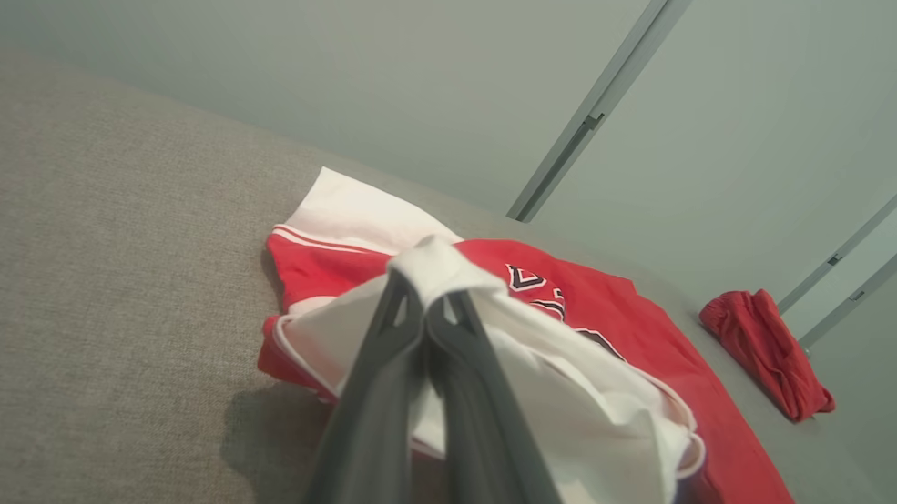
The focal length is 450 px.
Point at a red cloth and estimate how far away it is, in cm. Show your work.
Position in the image: (769, 351)
Endpoints: (750, 375), (792, 336)
Size in pixels = √((792 - 750)² + (375 - 336)²) = 57 px
Actual size ≈ 6.0 cm
Distance = focal length · actual size / size in pixels = 450 · 6.0 / 57 = 47.4 cm
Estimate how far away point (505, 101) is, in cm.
76.3
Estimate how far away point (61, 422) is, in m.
0.145
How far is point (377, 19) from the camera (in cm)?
64.1
